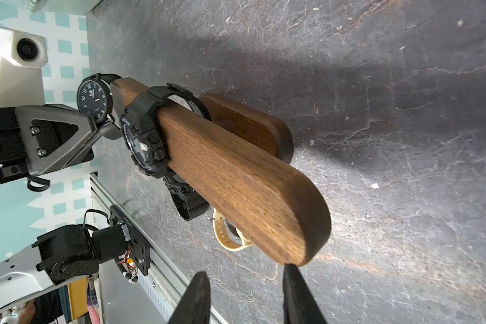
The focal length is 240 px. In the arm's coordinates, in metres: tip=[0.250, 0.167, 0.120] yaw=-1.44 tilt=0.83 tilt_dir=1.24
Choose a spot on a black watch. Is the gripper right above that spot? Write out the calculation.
Black watch: at (94, 95)
Spot straight below the gripper: (289, 257)
Offset right in the image: about -0.207 m
Offset up in the image: about 0.086 m
Image right, in the arm's axes = (cos(yaw), sin(yaw)) = (cos(-1.44), sin(-1.44)) = (0.130, -0.991)
Image up, in the arm's axes = (-sin(yaw), cos(yaw)) = (0.991, 0.130)
Move = offset right * image right + offset up * image up = -0.207 * (0.130, -0.991) + 0.086 * (0.991, 0.130) = (0.058, 0.216) m
Goal = tip + move = (0.250, 0.167) + (0.058, 0.216) = (0.308, 0.383) m
Length of the move = sqrt(0.058^2 + 0.216^2) = 0.224 m
Lined up (within 0.02 m)? 0.224 >= 0.02, so no
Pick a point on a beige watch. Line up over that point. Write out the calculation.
Beige watch: at (229, 244)
Spot straight below the gripper: (289, 257)
Offset right in the image: about -0.119 m
Offset up in the image: about -0.060 m (as if seen from straight overhead; perspective puts the point's pixel above the landing spot)
Image right, in the arm's axes = (cos(yaw), sin(yaw)) = (cos(-1.44), sin(-1.44)) = (0.130, -0.991)
Image up, in the arm's axes = (-sin(yaw), cos(yaw)) = (0.991, 0.130)
Move = offset right * image right + offset up * image up = -0.119 * (0.130, -0.991) + (-0.060) * (0.991, 0.130) = (-0.075, 0.110) m
Goal = tip + move = (0.250, 0.167) + (-0.075, 0.110) = (0.175, 0.277) m
Length of the move = sqrt((-0.075)^2 + 0.110^2) = 0.133 m
Lined up before the move (within 0.02 m)? 0.133 >= 0.02, so no
